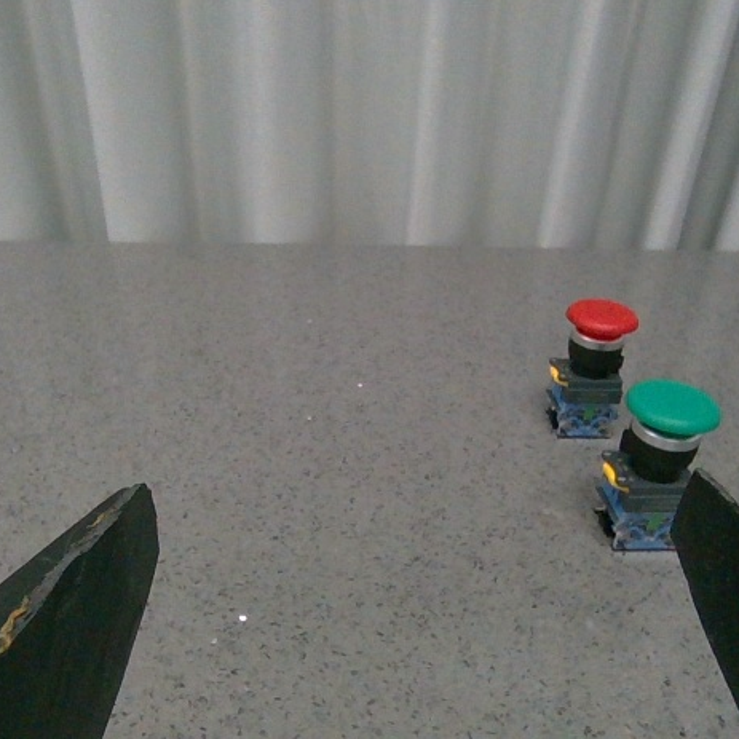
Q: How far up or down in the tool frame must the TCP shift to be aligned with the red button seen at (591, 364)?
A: Down by 10.8 centimetres.
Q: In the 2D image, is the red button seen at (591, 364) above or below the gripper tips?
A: Above.
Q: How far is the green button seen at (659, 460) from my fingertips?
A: 21.4 centimetres.
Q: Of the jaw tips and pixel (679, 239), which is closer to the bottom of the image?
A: The jaw tips.
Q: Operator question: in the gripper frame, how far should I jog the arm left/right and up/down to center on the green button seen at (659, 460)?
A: Right by 12.6 centimetres, down by 10.3 centimetres.
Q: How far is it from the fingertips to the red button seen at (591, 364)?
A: 28.6 centimetres.
